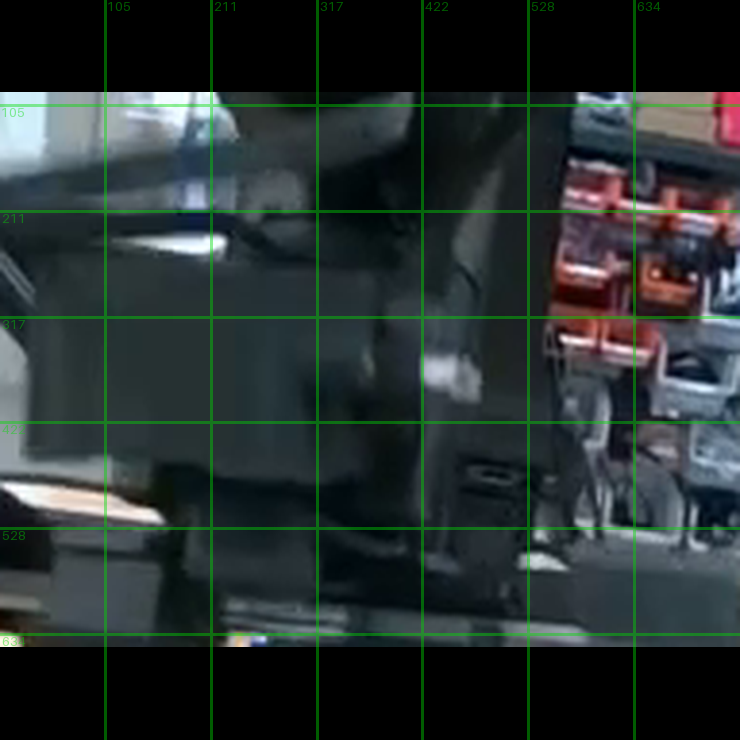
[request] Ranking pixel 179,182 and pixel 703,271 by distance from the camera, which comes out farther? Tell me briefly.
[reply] My answer is pixel 703,271.
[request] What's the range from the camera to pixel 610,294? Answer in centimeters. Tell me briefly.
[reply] Somewhere near 223.4cm.
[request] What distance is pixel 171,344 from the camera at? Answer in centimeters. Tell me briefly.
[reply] About 20.0cm from the camera.
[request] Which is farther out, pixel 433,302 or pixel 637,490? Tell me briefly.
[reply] Pixel 637,490, I'd say.
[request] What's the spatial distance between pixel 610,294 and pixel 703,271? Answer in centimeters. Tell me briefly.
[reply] Straight line: 16.9cm.
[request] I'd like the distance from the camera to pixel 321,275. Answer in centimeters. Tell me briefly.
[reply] The camera is 19.8cm from pixel 321,275.
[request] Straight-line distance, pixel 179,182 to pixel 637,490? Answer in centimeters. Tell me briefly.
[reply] Straight line: 215.2cm.
